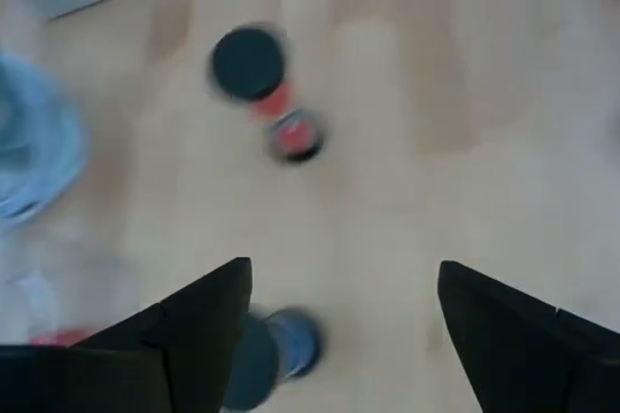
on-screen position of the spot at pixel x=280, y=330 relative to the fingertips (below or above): Below.
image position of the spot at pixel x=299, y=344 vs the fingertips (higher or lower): Lower.
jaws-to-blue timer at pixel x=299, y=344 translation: Left: 1 in, down: 4 in, forward: 4 in.
